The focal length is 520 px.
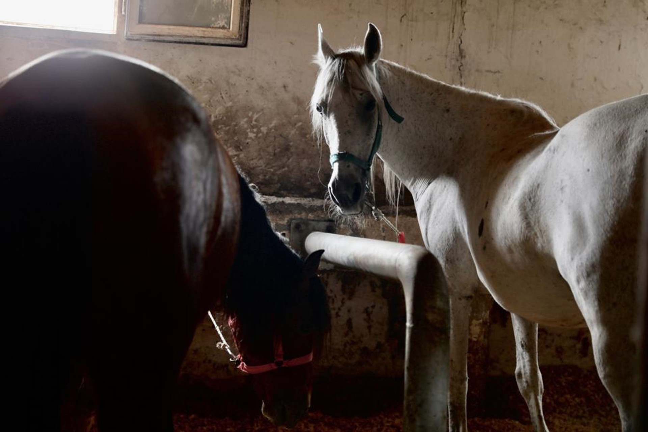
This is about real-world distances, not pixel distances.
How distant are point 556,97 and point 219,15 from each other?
215 cm

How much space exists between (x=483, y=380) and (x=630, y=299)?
6.54ft

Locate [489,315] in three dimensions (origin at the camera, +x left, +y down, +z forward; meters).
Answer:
(-1.00, 0.60, 3.16)

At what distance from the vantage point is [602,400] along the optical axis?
121 inches

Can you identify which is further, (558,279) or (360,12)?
(360,12)

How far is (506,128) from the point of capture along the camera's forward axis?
2.16 m

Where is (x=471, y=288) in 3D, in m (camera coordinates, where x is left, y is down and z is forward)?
(-0.61, 0.30, 2.18)

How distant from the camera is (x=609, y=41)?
3324 mm

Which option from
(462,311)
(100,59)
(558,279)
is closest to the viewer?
(100,59)

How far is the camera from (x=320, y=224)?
10.2ft

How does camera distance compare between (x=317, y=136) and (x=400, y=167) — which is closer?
(x=400, y=167)

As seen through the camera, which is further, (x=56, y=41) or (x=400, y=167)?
(x=56, y=41)

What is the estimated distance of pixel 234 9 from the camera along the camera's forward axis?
3.12 m

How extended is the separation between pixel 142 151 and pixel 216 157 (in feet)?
0.67

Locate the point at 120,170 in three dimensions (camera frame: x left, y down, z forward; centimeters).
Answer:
(32, -7, 82)

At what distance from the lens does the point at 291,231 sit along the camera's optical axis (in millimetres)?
3109

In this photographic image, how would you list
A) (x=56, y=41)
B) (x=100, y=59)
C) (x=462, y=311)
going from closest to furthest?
(x=100, y=59) → (x=462, y=311) → (x=56, y=41)

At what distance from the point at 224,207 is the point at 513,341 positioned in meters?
2.65

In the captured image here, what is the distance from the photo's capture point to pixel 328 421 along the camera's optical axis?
2.90 m

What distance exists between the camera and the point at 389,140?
2441 mm

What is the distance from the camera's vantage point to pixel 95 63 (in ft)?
2.94

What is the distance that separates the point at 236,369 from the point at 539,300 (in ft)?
6.21

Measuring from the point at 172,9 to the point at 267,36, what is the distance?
0.57 meters
